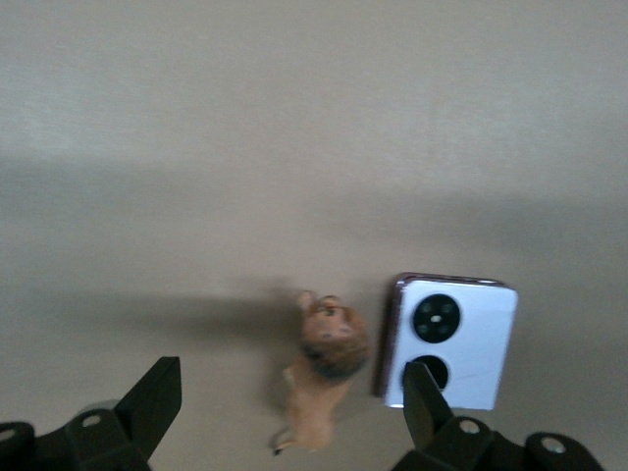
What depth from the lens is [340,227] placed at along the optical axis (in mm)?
227

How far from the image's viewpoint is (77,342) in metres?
0.226

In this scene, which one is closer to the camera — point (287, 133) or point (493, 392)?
point (287, 133)

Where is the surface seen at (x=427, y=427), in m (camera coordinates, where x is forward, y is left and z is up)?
(0.120, -0.035, -0.059)

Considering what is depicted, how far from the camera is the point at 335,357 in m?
0.169

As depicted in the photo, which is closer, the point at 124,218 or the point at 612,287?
the point at 124,218

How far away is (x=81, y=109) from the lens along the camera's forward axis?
20.2cm

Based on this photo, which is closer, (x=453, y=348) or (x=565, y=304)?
(x=453, y=348)

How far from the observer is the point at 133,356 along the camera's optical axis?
231 millimetres

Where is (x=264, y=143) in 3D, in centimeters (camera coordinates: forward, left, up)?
(21.4, 3.0, 5.4)

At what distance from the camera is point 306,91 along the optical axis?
0.211 meters

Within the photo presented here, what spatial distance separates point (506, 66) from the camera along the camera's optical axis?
217 millimetres

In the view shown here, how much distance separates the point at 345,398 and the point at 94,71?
24.2 centimetres

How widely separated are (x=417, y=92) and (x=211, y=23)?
11.8cm

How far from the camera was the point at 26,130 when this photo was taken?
0.662 feet

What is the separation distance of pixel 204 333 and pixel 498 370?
7.24 inches

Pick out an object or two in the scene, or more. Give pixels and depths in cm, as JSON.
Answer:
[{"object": "lion statue", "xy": [321, 368], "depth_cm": 17.2}]

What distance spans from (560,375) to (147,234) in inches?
11.23
